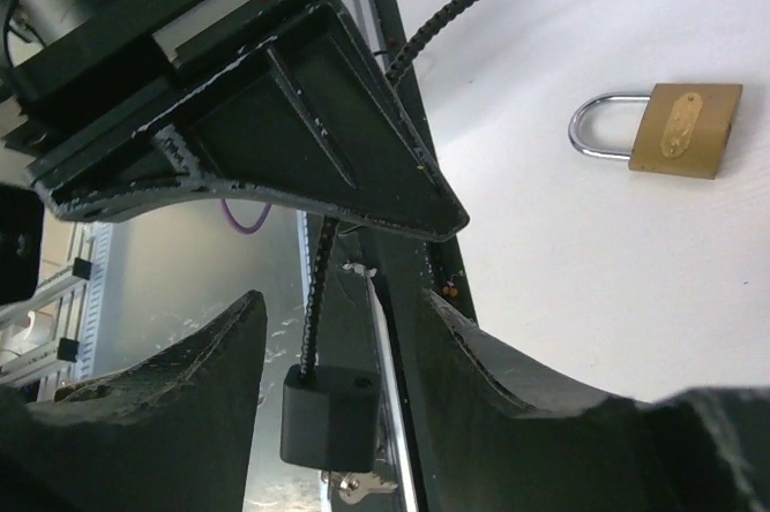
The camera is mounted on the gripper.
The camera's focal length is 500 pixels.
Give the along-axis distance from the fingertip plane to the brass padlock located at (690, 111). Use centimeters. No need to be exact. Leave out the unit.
19

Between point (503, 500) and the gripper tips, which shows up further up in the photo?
the gripper tips

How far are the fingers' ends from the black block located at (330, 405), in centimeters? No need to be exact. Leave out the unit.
4

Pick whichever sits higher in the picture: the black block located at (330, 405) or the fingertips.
the fingertips

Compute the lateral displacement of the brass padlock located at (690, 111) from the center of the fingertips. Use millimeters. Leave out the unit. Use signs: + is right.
+234

